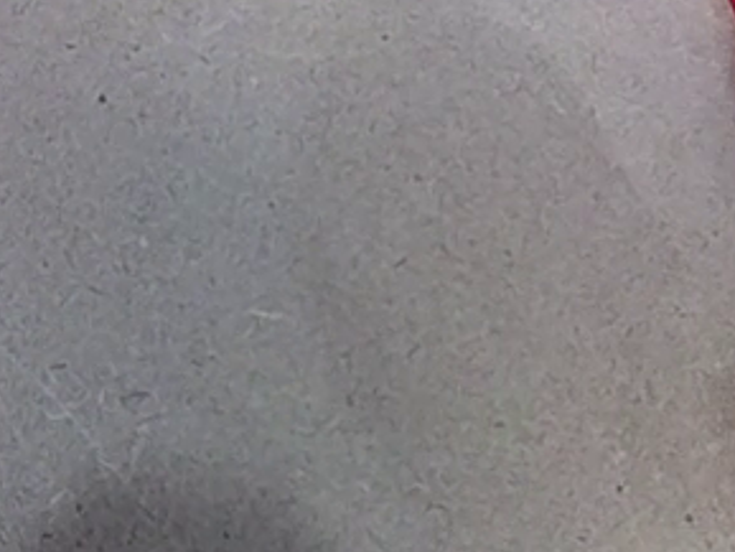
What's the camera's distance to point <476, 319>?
~0.124 m

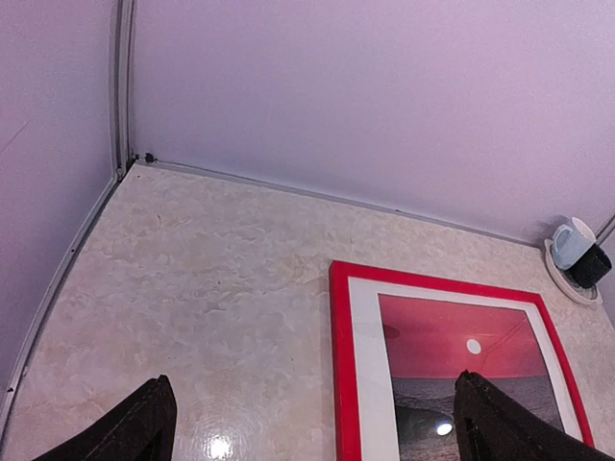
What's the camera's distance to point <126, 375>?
~0.296 m

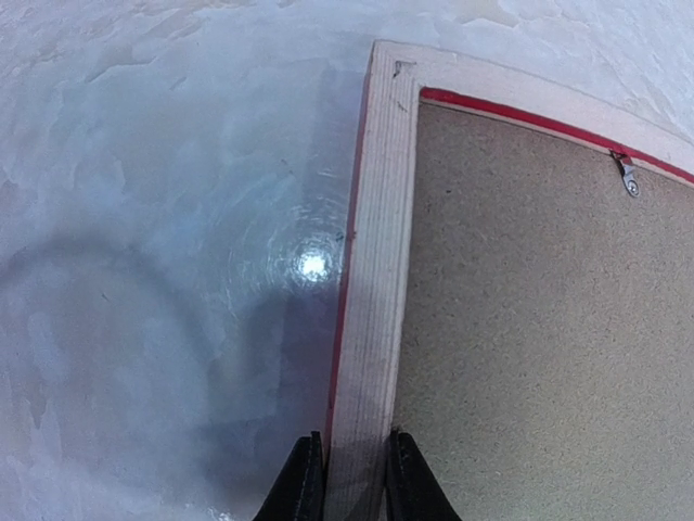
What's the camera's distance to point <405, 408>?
~0.101 m

